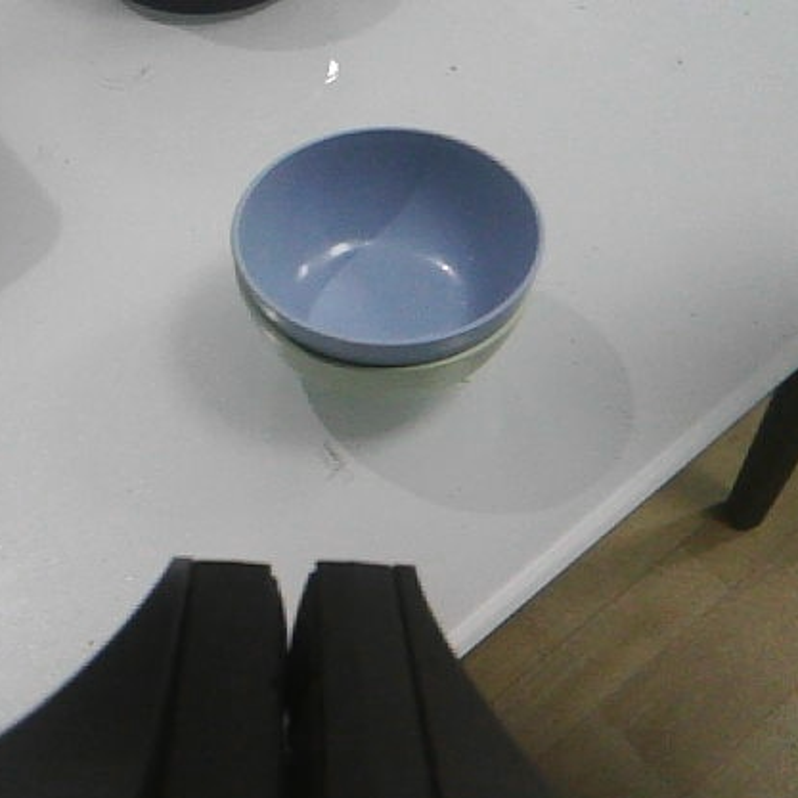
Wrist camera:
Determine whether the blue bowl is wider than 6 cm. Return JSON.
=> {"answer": true}
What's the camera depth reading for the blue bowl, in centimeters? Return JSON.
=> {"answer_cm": 46.7}
